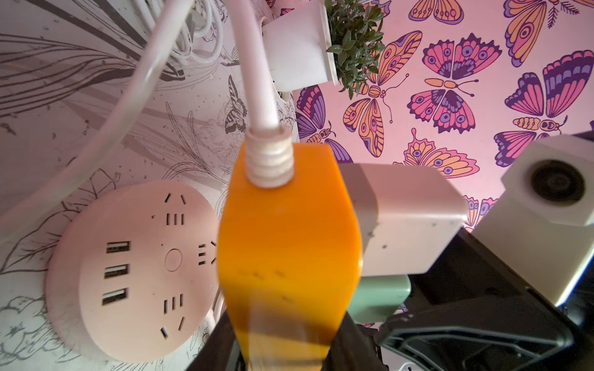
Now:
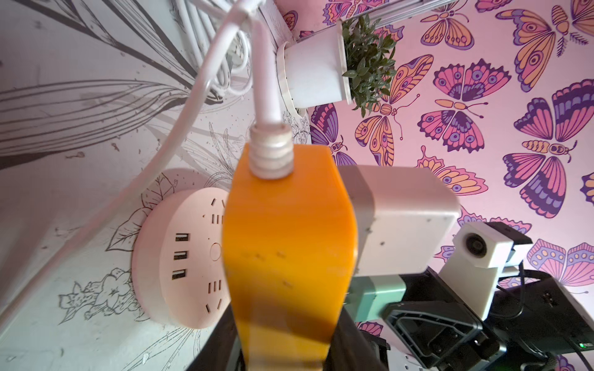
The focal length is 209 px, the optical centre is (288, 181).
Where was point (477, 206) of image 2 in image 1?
[469, 187]
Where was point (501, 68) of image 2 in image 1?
[492, 42]
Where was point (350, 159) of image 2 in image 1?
[339, 146]
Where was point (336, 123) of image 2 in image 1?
[323, 109]
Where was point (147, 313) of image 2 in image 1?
[75, 350]
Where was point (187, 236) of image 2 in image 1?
[127, 244]
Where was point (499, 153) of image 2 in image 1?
[490, 132]
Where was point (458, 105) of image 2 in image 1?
[448, 83]
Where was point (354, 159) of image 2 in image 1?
[344, 146]
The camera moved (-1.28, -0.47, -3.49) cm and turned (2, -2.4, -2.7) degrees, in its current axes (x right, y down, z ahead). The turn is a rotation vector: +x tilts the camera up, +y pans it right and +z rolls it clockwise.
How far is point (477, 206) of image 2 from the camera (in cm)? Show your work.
Same point in image 1: (469, 187)
Lens distortion: small
Corrected for the turn = (469, 187) rotated by (-2, 2.4, 2.7) degrees = (485, 204)
Disparity in x = 485 - 477 = 8 px, too small to triangulate
Depth by eye ≈ 57.3 cm
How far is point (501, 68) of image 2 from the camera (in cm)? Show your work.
Same point in image 1: (492, 42)
Lens distortion: small, but non-square pixels can throw off triangulation
Depth by eye ≈ 53.6 cm
